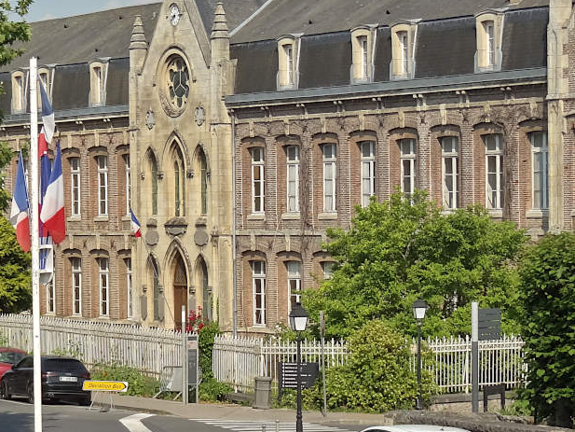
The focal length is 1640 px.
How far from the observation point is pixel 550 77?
47001mm

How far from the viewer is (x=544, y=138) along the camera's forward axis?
159 ft

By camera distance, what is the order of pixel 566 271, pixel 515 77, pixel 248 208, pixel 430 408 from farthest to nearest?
pixel 248 208, pixel 515 77, pixel 430 408, pixel 566 271

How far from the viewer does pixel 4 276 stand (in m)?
68.8

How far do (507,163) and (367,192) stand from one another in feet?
22.3

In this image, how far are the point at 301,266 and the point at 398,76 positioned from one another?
27.2 feet

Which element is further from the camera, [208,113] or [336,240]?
[208,113]

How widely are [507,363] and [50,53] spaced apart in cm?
3800

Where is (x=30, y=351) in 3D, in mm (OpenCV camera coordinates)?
(-8535, 4485, 54362)

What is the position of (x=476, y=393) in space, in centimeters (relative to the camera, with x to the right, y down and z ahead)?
(427, 400, 3686)

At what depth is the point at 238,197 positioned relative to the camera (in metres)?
60.3

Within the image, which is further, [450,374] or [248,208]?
[248,208]

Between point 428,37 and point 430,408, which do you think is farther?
point 428,37

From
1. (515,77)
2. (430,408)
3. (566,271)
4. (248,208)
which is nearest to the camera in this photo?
(566,271)

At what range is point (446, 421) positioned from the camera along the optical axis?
29.0 metres

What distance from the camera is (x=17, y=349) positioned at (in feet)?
174

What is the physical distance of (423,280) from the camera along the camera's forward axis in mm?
43695

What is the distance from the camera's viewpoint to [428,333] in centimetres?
4331

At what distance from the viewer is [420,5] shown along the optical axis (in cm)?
5450

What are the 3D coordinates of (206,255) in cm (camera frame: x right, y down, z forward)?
(-304, 147, 6147)

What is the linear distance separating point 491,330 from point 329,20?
25309 mm

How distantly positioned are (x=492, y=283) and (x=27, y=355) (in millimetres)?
14683

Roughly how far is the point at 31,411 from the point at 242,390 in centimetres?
680
